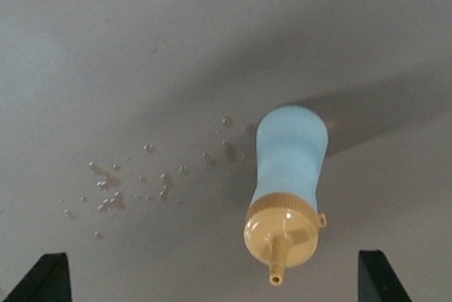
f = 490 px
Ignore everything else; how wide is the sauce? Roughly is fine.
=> Around 48 millimetres.
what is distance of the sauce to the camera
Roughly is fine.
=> Around 374 millimetres.
